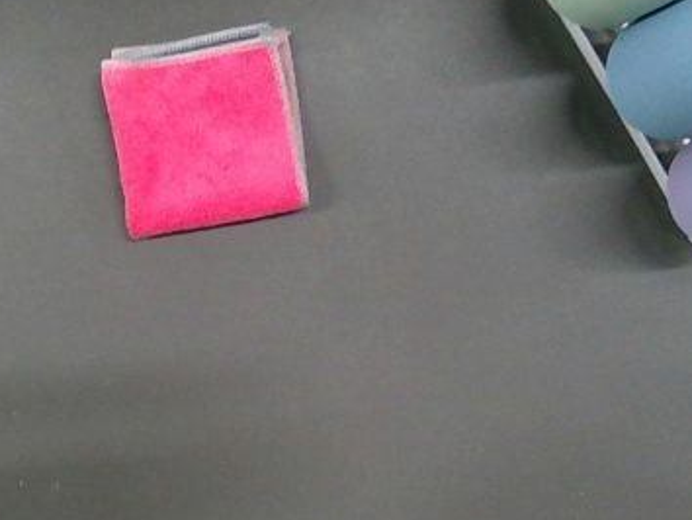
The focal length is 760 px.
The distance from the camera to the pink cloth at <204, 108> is 49 centimetres.
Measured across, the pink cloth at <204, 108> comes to 12 centimetres.
